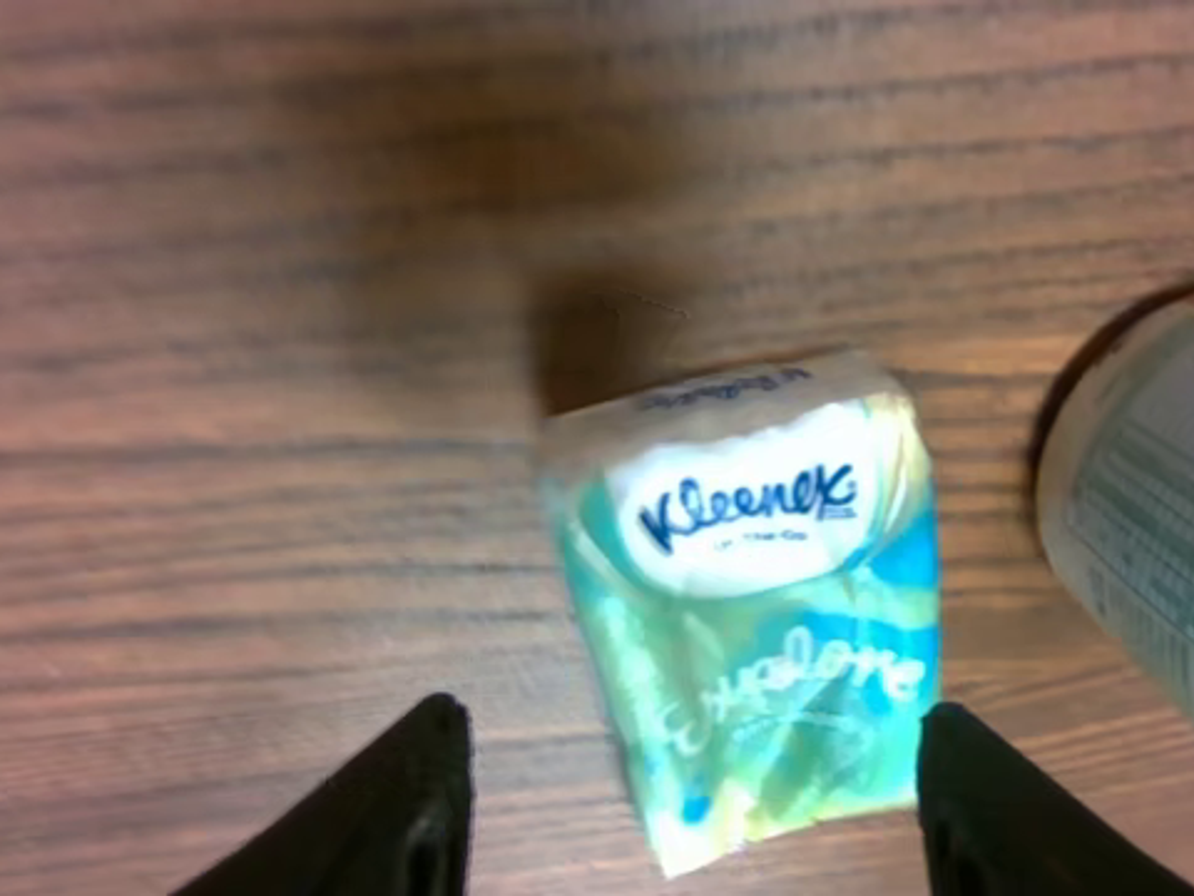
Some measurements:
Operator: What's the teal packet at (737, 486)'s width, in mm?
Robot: 53mm
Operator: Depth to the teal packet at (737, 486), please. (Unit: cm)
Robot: 11cm
